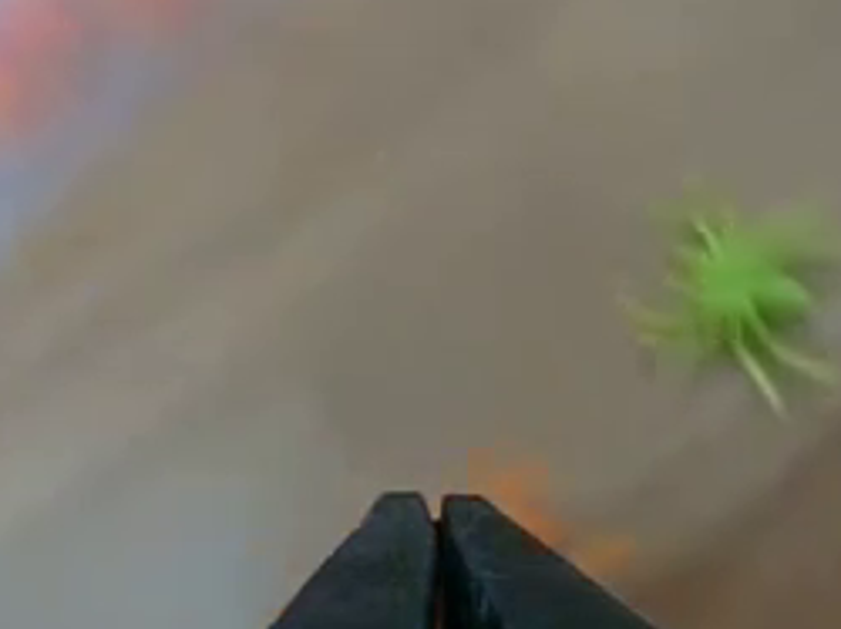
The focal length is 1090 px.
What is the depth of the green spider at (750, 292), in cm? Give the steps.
Physical size ≈ 2.3 cm
Endpoints: (722, 358), (785, 216)
Apparent size = √((785 - 722)² + (358 - 216)²) = 155 px
Depth = focal length · physical size / apparent size = 1090 · 2.3 / 155 = 16.2 cm
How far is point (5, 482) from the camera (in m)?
0.183
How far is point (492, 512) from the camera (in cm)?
10.0
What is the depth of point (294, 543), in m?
0.172
